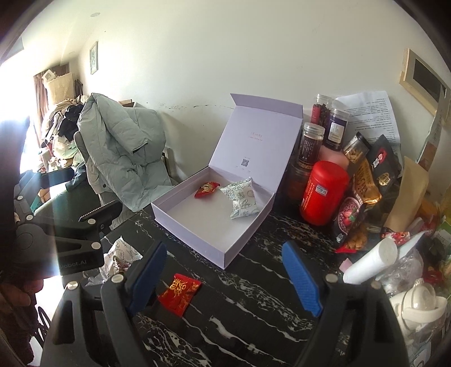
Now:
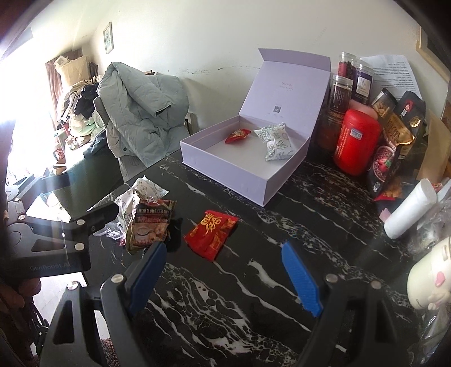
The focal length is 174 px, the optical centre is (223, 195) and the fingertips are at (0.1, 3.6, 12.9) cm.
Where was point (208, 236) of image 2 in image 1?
[176, 298]
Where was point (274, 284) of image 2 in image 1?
[230, 336]
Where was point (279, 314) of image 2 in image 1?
[234, 358]
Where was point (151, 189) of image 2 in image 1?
[128, 253]
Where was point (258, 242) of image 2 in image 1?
[217, 302]
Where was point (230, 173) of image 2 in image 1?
[194, 241]
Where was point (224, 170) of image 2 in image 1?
[189, 237]
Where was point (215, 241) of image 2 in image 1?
[182, 303]
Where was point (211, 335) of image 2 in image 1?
out of view
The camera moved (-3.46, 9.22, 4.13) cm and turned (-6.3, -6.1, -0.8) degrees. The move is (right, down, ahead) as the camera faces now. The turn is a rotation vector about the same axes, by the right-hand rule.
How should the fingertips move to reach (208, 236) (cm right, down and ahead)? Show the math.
Same point in image 1: (176, 298)
Lens distortion: too large to triangulate
Depth by eye: about 24.0 cm
Right of the camera: about -2.3 cm
Down from the camera: about 5.7 cm
From the fingertips = (right, down, depth) - fingertips = (-2.3, 5.7, 24.0) - (0.1, 3.6, 12.9) = (-2.4, 2.1, 11.1) cm
Would the fingertips close on that exact spot? no
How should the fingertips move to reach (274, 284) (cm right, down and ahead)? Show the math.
Same point in image 1: (230, 336)
Lens distortion: too large to triangulate
Depth by eye: about 20.2 cm
Right of the camera: about 6.7 cm
Down from the camera: about 11.9 cm
From the fingertips = (right, down, depth) - fingertips = (6.7, 11.9, 20.2) - (0.1, 3.6, 12.9) = (6.6, 8.3, 7.3) cm
Would the fingertips close on that exact spot? no
